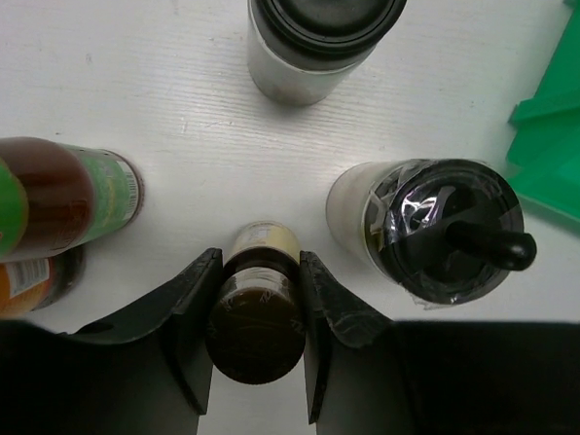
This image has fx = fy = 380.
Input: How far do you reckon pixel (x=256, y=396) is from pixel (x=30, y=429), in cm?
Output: about 25.5 centimeters
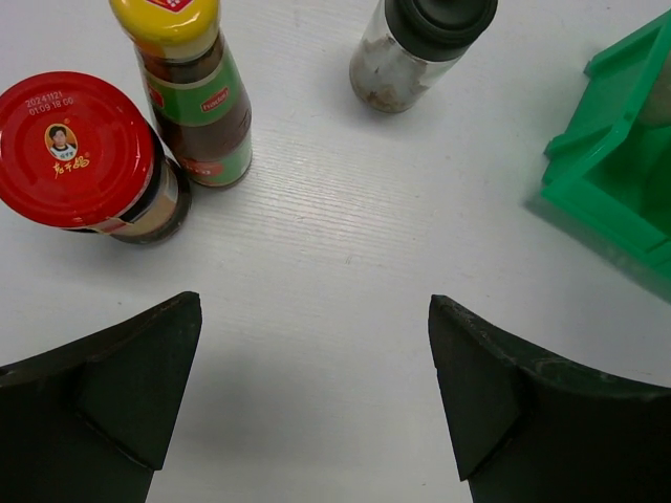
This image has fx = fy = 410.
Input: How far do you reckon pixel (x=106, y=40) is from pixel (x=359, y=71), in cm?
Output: about 18.7 centimeters
